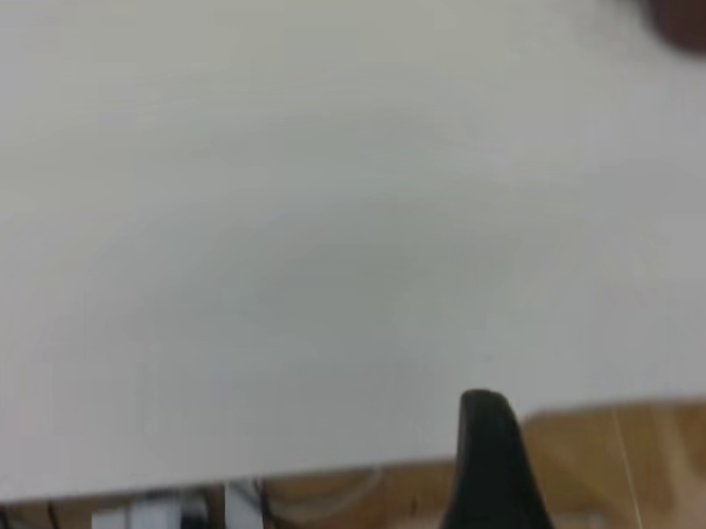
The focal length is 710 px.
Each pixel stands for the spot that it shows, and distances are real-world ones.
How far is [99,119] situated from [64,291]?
131 mm

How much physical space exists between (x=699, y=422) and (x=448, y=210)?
108.3 centimetres

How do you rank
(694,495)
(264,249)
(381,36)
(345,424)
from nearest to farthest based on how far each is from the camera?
(345,424), (264,249), (381,36), (694,495)

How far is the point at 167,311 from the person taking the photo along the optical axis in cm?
47.8

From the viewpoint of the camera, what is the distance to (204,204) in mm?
504

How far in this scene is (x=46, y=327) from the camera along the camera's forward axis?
47.6 cm

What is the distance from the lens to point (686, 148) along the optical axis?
0.510 metres

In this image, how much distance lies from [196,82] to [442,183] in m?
0.199

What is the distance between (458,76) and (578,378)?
0.779 ft

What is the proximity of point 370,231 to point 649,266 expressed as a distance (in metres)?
0.189

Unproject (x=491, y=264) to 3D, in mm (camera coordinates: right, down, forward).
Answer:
(94, 0, 484)

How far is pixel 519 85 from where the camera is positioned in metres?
0.532

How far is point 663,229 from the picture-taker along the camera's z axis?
490mm

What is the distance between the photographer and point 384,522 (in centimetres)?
128.8

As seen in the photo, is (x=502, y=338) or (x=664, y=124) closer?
(x=502, y=338)

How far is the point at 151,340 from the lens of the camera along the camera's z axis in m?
0.471

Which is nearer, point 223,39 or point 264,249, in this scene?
point 264,249

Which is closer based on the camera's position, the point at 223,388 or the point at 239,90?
the point at 223,388

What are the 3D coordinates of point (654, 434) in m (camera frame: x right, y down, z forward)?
(0.565, 0.321, 1.338)

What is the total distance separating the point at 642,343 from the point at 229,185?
0.299 meters

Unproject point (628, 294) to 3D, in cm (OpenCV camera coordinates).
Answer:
(18.3, 2.0, 47.4)

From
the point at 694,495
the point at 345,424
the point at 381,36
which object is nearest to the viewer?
the point at 345,424

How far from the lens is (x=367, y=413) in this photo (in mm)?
451
